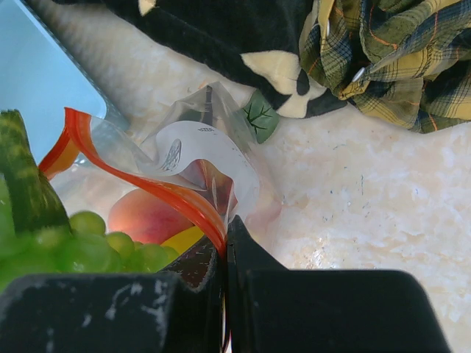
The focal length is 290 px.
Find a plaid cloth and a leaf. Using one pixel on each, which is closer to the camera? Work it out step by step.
Plaid cloth: at (409, 45), depth: about 21.4 cm
Leaf: at (263, 119), depth: about 36.7 cm
Compare the depths: 21.4 < 36.7
Closer to the camera: plaid cloth
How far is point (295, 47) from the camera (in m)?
0.287
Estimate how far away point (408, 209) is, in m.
0.352
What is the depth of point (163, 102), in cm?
38.5
